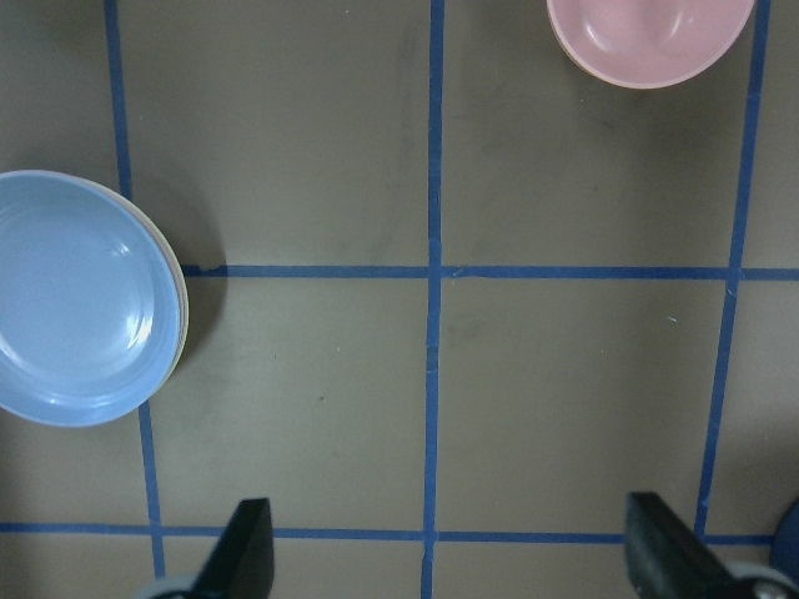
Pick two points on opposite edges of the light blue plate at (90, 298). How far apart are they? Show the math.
True span ≈ 19.6 cm
Edges: (91, 182), (91, 424)
Span in the image = 424 - 182 = 242 px
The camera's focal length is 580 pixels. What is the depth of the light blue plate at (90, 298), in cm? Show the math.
Depth = focal length × true span / span in the image = 580 × 19.6 / 242 = 47.0 cm
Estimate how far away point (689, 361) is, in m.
0.477
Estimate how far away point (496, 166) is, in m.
0.449
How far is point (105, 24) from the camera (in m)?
0.434
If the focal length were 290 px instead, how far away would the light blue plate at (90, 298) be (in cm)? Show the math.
Depth = focal length × true span / span in the image = 290 × 19.6 / 242 = 23.5 cm
